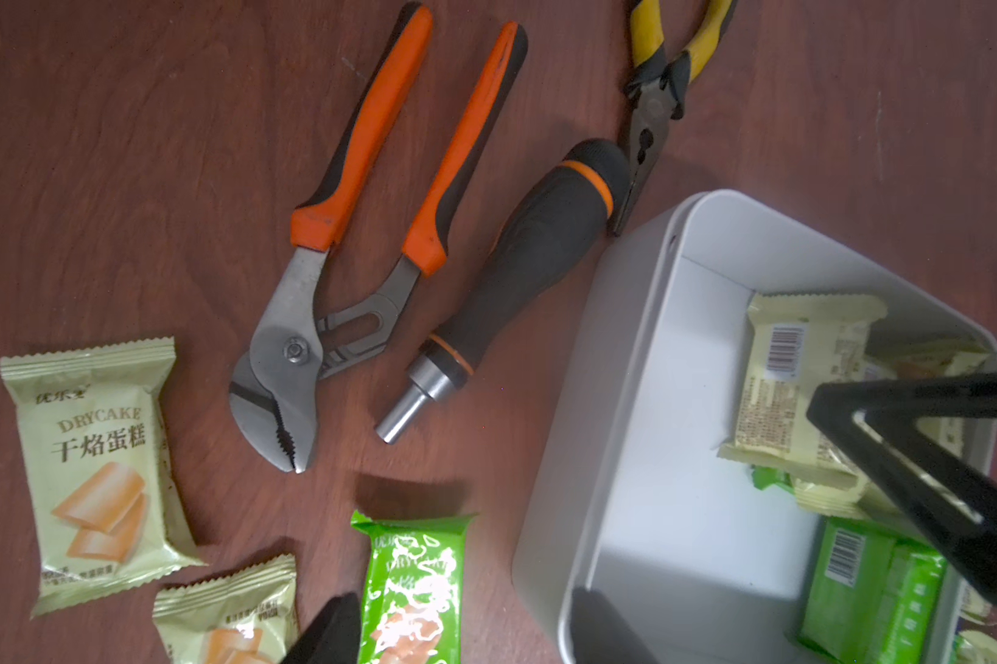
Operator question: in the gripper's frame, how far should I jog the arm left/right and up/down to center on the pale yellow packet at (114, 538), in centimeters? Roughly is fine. Left by 13 cm; down by 3 cm
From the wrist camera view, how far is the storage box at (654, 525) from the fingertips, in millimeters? 153 mm
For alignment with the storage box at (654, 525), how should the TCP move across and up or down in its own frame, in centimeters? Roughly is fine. Right by 10 cm; down by 7 cm
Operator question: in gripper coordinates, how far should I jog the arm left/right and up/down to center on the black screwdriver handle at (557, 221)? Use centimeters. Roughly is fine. Right by 4 cm; up by 6 cm
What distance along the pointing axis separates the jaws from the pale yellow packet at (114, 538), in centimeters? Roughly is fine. 4 cm
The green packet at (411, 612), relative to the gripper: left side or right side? Left
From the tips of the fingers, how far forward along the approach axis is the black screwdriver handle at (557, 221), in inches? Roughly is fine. 4 in
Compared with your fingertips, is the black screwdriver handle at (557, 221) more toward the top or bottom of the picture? Top
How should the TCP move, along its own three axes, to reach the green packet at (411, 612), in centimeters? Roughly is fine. Left by 2 cm; down by 7 cm; forward by 5 cm
